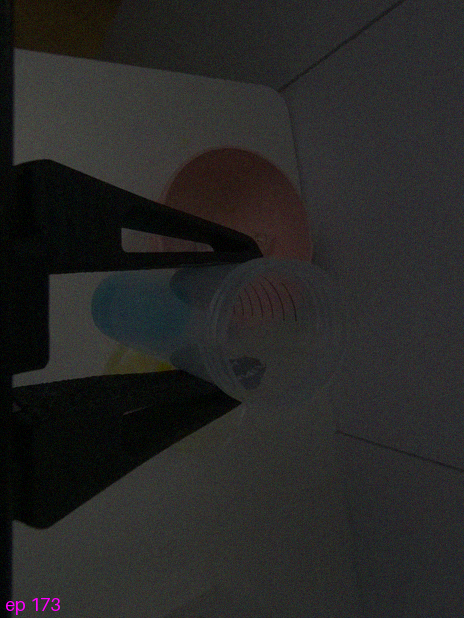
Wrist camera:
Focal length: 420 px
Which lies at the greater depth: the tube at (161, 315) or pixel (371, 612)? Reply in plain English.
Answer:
Pixel (371, 612) is further away.
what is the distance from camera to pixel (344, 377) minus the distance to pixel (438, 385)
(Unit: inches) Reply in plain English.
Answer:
Pixel (344, 377) is 4.0 inches farther back.
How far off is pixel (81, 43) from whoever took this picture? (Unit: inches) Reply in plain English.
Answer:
Approximately 40.5 inches.
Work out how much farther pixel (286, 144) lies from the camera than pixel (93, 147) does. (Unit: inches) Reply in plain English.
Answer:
4.0 inches behind.
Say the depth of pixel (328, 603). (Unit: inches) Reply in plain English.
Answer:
Close to 18.9 inches.
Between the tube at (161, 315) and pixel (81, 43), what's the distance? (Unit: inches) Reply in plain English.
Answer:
They're about 47.6 inches apart.
